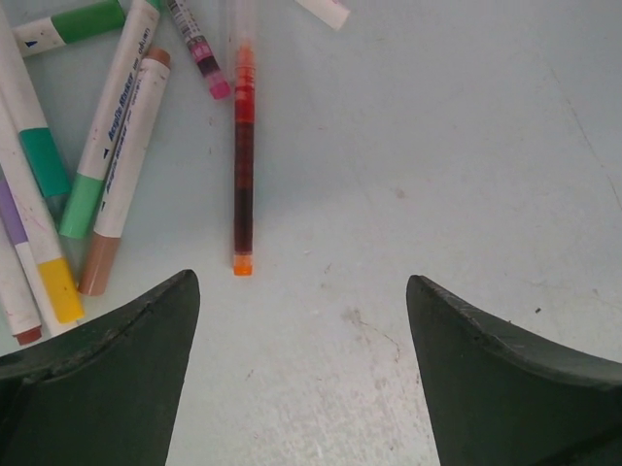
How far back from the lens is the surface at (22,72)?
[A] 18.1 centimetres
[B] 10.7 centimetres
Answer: A
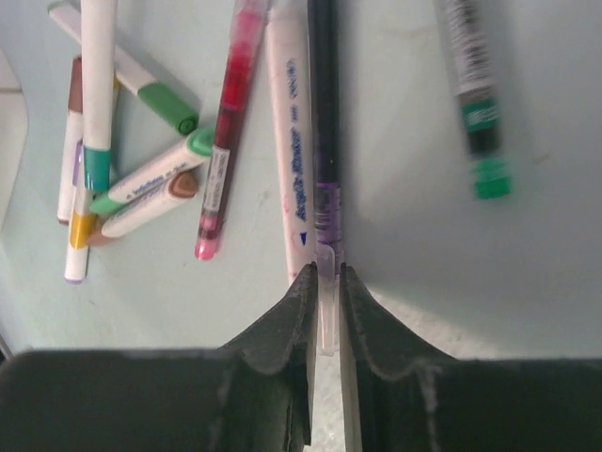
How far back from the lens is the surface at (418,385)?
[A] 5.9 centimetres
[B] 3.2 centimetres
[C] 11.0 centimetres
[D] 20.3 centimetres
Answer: B
